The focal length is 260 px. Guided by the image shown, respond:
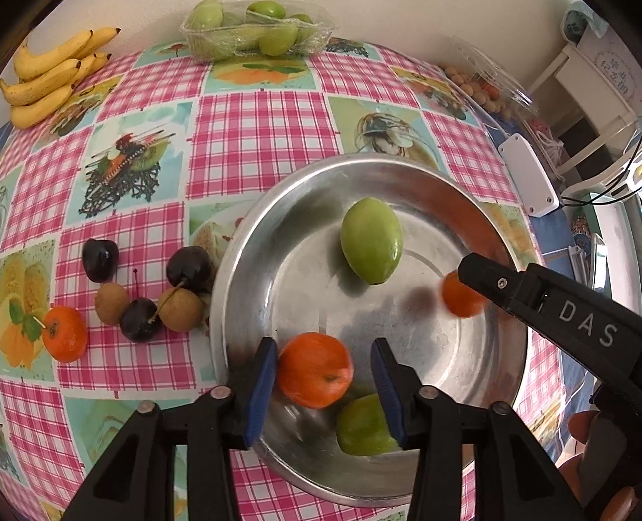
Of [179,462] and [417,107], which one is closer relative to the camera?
[179,462]

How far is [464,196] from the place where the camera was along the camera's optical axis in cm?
18.1

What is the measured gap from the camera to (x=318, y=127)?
0.687 feet

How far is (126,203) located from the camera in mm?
150

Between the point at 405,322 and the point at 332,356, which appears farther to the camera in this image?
the point at 405,322

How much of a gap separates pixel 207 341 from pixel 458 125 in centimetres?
36.7

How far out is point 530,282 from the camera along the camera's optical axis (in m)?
0.092

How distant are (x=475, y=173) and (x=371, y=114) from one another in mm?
138

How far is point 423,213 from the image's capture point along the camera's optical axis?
19.6 cm

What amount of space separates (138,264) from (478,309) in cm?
23.2

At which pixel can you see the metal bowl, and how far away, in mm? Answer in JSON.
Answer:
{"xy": [407, 172], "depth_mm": 177}

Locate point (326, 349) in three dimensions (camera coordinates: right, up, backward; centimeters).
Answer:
(0.3, -3.8, -10.6)

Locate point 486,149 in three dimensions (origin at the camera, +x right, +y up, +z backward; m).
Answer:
(0.226, 0.158, -0.277)

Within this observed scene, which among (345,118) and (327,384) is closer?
(327,384)

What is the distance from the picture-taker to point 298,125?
0.205m

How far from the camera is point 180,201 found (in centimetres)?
16.0

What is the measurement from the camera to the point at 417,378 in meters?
0.084

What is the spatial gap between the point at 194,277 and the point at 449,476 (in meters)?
0.141
